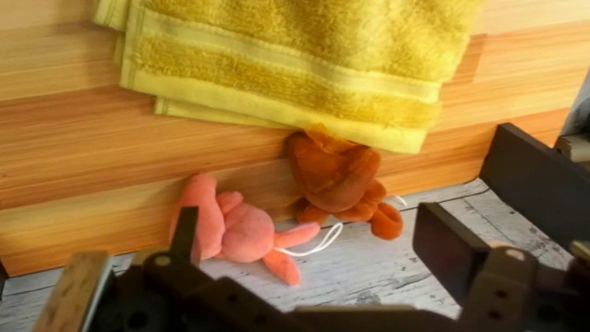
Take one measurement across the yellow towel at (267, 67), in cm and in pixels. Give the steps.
Real size ≈ 16.0 cm
Edge pixels: (121, 67), (456, 67)
Size in pixels = 456 − 121 = 335 px
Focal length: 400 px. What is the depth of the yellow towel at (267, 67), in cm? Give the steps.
Distance from the camera = focal length × real size ÷ size in pixels = 400 × 16.0 ÷ 335 = 19.1 cm
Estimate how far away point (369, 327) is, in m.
0.09
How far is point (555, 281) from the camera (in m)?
0.11
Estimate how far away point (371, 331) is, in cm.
8.6
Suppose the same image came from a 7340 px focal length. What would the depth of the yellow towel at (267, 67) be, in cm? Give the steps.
Distance from the camera = focal length × real size ÷ size in pixels = 7340 × 16.0 ÷ 335 = 350.6 cm
